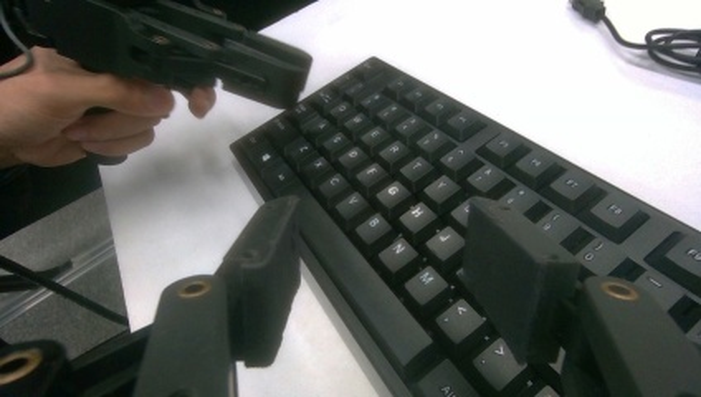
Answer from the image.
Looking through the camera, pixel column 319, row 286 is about 17.7 cm away.
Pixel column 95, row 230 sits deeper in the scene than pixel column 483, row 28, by 92.4 cm.
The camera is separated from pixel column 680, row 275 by 12.6 cm.
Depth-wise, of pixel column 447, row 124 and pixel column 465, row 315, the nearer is pixel column 465, row 315.
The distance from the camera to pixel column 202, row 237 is 22.0 cm.
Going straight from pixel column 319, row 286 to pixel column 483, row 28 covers 24.8 cm.
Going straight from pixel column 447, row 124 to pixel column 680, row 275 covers 11.9 cm.
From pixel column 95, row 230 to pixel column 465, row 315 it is 141.3 cm.
